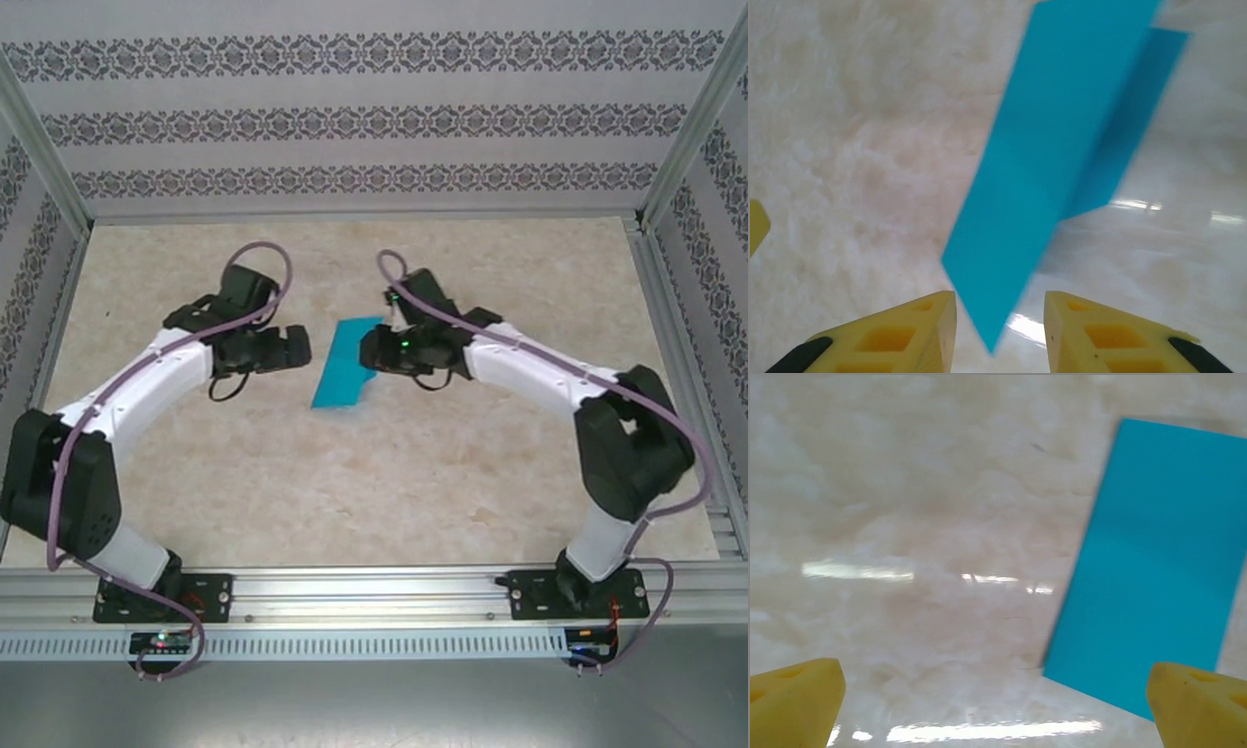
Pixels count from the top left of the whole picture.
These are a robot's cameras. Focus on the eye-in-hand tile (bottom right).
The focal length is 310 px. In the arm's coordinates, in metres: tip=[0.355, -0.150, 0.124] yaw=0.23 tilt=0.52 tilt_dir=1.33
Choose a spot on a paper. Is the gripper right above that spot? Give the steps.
Paper: pixel (1154, 561)
Going straight down, the gripper lands at: (953, 616)
Offset right in the image: about 0.148 m
Offset up in the image: about 0.037 m
Image right, in the arm's axes = (cos(yaw), sin(yaw)) = (cos(0.23), sin(0.23)) = (0.974, 0.228)
Image up, in the arm's axes = (-sin(yaw), cos(yaw)) = (-0.228, 0.974)
Move = offset right * image right + offset up * image up = 0.148 * (0.974, 0.228) + 0.037 * (-0.228, 0.974) = (0.136, 0.070) m
New position = tip + move = (0.355, -0.150) + (0.136, 0.070) = (0.491, -0.080) m
Length of the move = sqrt(0.136^2 + 0.070^2) = 0.153 m
Lined up (within 0.02 m)? 0.153 >= 0.02, so no
